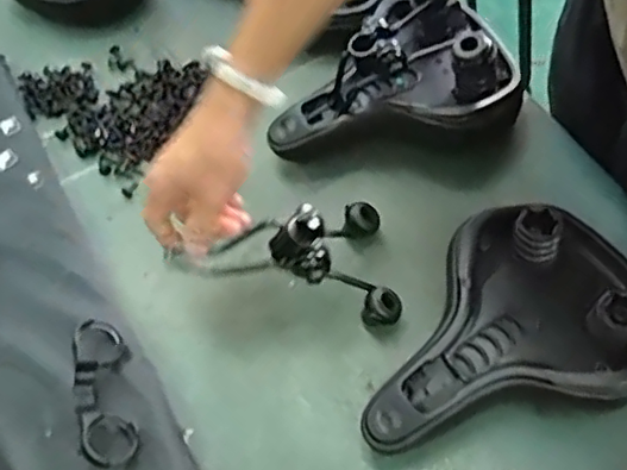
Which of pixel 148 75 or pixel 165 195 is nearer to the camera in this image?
pixel 165 195

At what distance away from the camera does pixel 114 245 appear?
2.205 feet

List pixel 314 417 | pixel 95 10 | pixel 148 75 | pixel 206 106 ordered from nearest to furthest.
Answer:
pixel 206 106
pixel 314 417
pixel 148 75
pixel 95 10

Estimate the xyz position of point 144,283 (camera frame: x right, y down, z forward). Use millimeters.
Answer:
(-158, 46, 649)

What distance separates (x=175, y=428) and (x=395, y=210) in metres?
0.29

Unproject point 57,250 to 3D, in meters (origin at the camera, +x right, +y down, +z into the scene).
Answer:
(-0.243, 0.016, 0.667)

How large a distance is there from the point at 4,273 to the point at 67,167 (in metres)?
0.14

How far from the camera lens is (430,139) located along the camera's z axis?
68.9cm

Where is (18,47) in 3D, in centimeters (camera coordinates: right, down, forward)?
(-34.7, -22.1, 84.0)

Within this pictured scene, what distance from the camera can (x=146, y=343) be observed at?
0.62 m

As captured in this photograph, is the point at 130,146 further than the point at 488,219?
Yes

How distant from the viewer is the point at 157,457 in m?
0.54

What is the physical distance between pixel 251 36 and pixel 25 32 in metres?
0.52

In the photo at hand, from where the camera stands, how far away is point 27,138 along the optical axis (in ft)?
2.48

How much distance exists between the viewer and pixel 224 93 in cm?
50.3

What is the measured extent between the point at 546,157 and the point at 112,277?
0.43 metres

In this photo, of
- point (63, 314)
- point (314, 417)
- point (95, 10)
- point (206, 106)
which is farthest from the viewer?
point (95, 10)

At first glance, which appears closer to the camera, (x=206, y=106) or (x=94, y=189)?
(x=206, y=106)

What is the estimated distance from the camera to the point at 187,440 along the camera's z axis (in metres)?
0.57

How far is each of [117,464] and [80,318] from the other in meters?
0.15

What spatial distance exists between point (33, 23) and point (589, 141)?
0.68 metres

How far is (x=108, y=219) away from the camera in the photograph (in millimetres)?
689

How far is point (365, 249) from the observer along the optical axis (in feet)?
2.14
